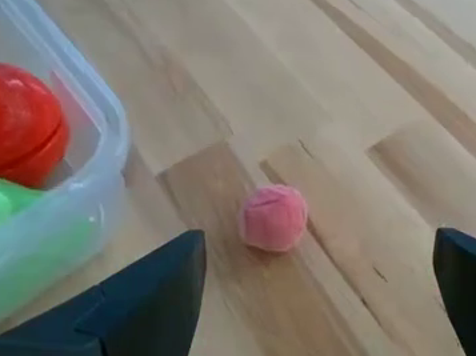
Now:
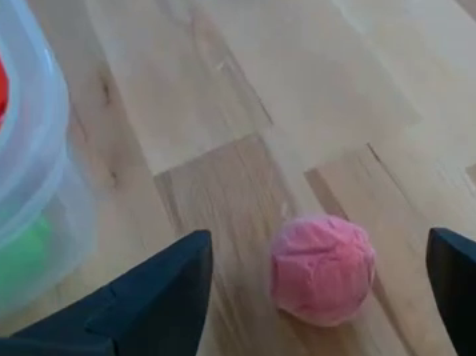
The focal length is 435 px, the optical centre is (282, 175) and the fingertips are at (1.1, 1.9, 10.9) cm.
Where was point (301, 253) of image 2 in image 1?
[261, 205]
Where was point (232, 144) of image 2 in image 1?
[207, 149]
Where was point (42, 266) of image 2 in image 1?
[85, 244]
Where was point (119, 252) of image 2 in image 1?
[137, 229]
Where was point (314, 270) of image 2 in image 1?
[269, 213]
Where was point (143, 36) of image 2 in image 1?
[132, 80]
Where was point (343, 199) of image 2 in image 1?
[285, 176]
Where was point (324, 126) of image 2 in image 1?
[268, 130]
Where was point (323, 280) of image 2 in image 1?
[275, 220]
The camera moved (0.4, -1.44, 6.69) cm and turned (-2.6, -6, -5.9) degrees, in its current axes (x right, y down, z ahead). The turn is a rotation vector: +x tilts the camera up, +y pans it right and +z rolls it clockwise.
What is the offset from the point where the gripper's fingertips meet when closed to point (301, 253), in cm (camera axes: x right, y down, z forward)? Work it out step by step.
Match in image 1: (261, 205)
Lens distortion: small
With the camera's turn undone = (261, 205) rotated by (2.6, 6, 5.9) degrees = (305, 185)
Shift in y = 185 - 253 = -68 px
Pixels from centre = 185 - 175 = 10 px
Depth = (focal length × move down - pixels from centre × move ahead) / shift = (435 × (-1.44) - 10 × 6.69) / (-68) = (-626.4 - 66.9) / (-68) = -693.3 / (-68) = 10.2 cm
Right of the camera = (x - centre x) × depth / focal length = (301 - 282) × 10.2 / 435 = 0.4 cm
Down from the camera = (y - centre y) × depth / focal length = (253 - 175) × 10.2 / 435 = 1.8 cm
From the fingertips = (right, down, depth) - fingertips = (0.4, 1.8, 10.2) - (1.1, 1.9, 10.9) = (-0.7, -0.1, -0.7) cm
Between the fingers? yes
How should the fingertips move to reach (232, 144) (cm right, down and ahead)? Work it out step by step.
Match in image 1: (207, 149)
Lens distortion: small
With the camera's turn undone = (207, 149) rotated by (2.6, 6, 5.9) degrees = (257, 124)
Shift in x = 257 - 232 = 25 px
Pixels from centre = 257 - 282 = -25 px
Depth = (focal length × move right - pixels from centre × move ahead) / shift = (435 × 0.4 - (-25) × 6.69) / 25 = (174 - (-167.25)) / 25 = 341.25 / 25 = 13.7 cm
Right of the camera = (x - centre x) × depth / focal length = (232 - 282) × 13.7 / 435 = -1.6 cm
Down from the camera = (y - centre y) × depth / focal length = (144 - 175) × 13.7 / 435 = -1.0 cm
From the fingertips = (right, down, depth) - fingertips = (-1.6, -1.0, 13.7) - (1.1, 1.9, 10.9) = (-2.7, -2.9, 2.8) cm
Between the fingers? no
